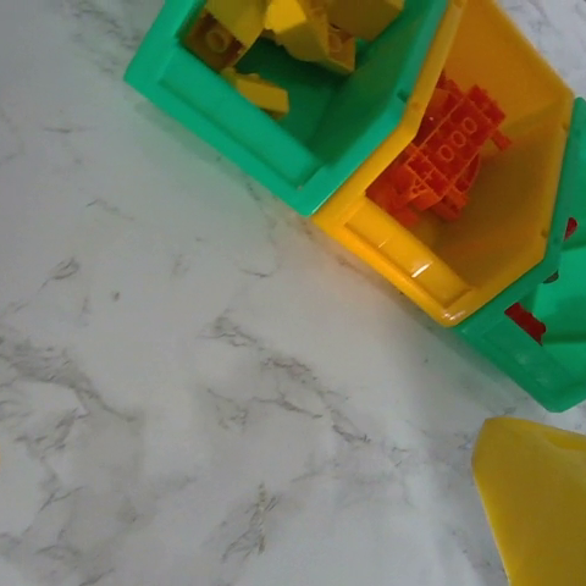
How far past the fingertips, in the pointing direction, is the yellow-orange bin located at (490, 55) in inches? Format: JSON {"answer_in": 11}
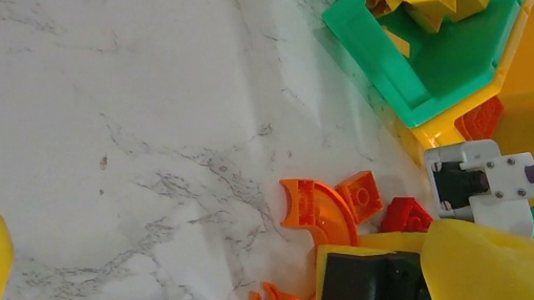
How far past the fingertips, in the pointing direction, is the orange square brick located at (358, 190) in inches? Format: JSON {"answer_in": 7}
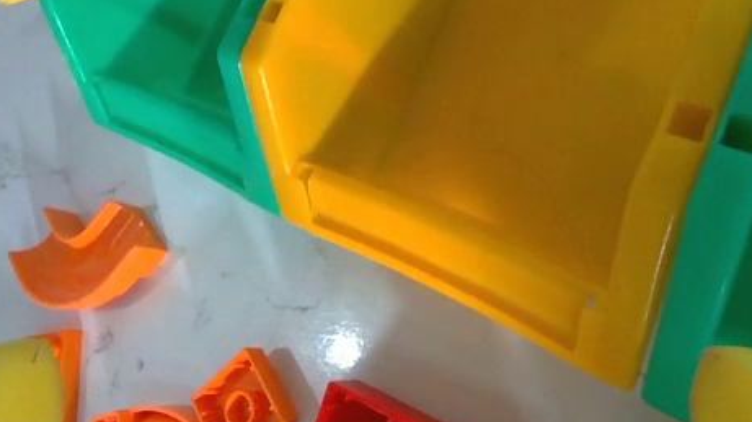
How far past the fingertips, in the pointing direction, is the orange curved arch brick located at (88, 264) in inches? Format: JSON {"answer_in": 6}
